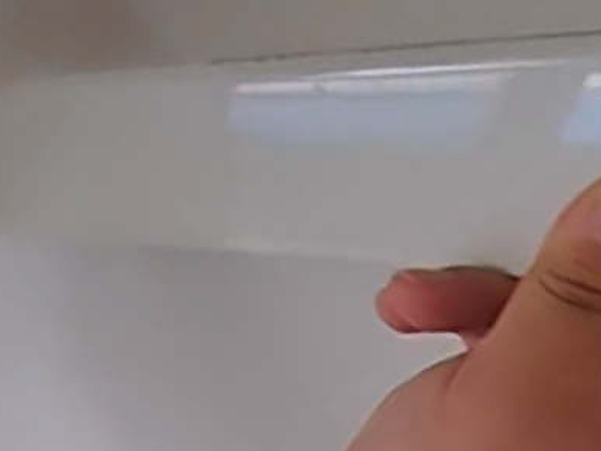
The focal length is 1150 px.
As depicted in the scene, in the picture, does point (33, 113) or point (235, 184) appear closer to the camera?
point (33, 113)

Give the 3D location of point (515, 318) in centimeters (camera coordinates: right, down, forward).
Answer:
(4.3, 1.9, 23.2)

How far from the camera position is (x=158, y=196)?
0.531m

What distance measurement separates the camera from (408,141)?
596mm

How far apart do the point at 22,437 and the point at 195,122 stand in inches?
11.84

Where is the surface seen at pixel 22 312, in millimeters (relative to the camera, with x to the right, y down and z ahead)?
(-144, 45, 589)

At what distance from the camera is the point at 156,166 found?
0.507 metres

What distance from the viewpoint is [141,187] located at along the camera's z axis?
0.512 metres

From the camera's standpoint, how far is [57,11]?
0.435 meters

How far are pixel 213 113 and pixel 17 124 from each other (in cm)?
10.5

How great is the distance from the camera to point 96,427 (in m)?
0.704

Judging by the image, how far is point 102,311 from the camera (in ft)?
1.995

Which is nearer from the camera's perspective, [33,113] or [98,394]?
[33,113]

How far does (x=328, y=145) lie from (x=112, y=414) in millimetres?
240

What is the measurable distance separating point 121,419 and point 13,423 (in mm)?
65

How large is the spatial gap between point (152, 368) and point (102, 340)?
46 millimetres

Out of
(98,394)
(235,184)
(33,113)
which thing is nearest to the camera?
(33,113)

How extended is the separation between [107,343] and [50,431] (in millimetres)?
93

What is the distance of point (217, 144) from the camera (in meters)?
0.510

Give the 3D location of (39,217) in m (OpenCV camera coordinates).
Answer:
(-0.105, -0.003, 0.456)

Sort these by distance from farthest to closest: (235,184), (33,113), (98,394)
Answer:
(98,394) → (235,184) → (33,113)

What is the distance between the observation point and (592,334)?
0.225 meters
